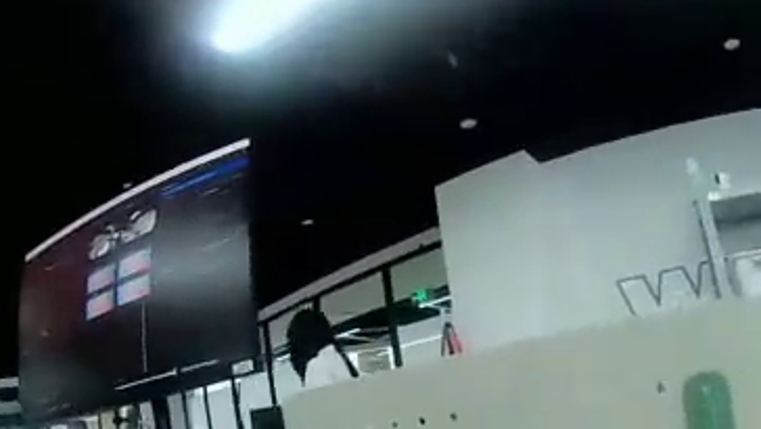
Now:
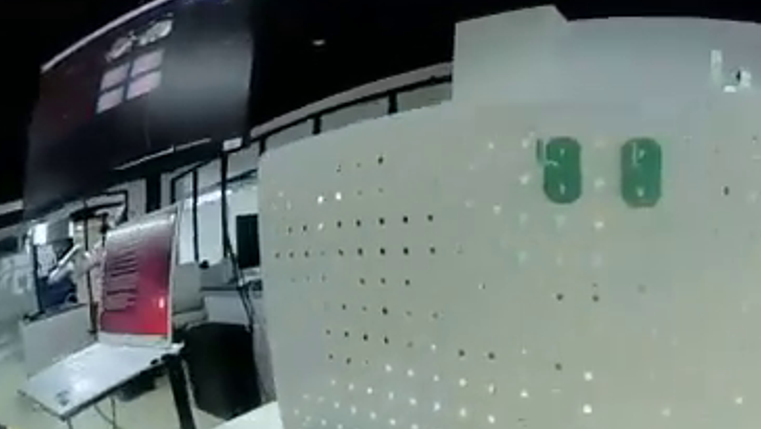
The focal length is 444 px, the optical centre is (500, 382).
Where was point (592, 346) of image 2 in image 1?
out of view
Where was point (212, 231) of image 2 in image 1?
[226, 420]
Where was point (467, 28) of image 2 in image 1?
[446, 190]
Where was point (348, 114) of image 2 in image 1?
[347, 294]
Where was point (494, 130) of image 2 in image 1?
[615, 373]
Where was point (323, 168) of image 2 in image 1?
[373, 423]
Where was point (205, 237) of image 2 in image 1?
[220, 426]
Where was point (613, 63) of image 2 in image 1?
[594, 199]
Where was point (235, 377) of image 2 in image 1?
out of view
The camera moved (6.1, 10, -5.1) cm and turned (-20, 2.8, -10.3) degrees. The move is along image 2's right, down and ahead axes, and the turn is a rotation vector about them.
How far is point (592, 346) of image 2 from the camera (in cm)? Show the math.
Same point in image 1: out of view, so can't triangulate
Depth ≈ 29.1 cm
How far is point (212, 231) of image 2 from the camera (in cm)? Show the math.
Same point in image 1: (226, 420)
Lens distortion: too large to triangulate
Depth ≈ 461.7 cm
